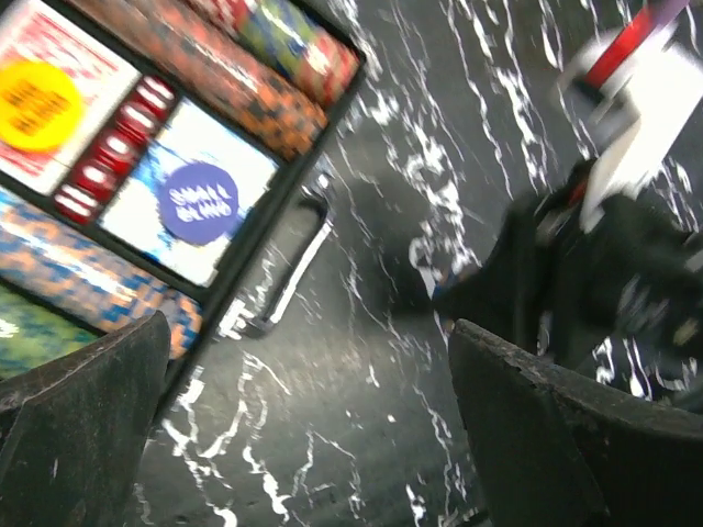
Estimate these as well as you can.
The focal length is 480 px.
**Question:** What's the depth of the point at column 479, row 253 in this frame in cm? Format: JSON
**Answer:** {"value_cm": 38.9}

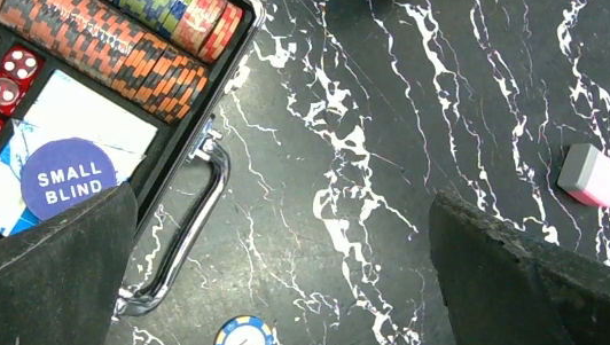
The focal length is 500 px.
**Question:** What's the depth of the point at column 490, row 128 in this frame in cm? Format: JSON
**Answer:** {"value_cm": 42.2}

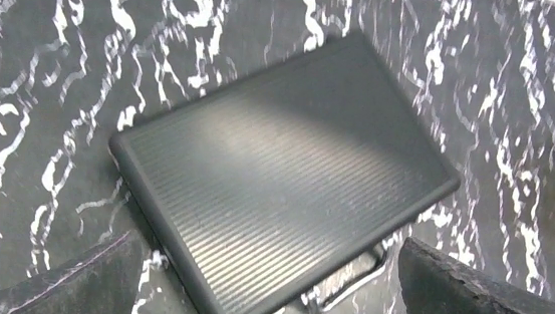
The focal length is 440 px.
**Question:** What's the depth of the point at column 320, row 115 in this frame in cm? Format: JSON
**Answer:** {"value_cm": 43.5}

